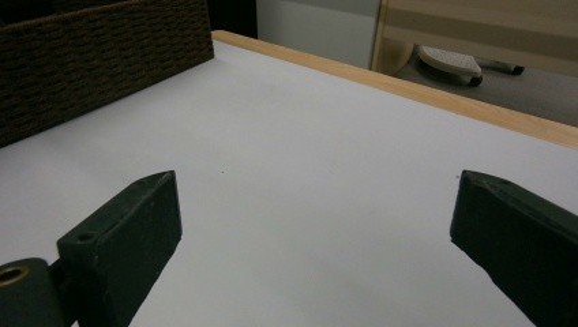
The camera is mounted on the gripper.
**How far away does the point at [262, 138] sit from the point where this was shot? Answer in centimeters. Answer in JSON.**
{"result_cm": 36.3}

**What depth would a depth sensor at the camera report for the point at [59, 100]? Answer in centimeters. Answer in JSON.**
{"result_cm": 38.6}

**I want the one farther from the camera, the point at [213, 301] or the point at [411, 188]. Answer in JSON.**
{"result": "point at [411, 188]"}

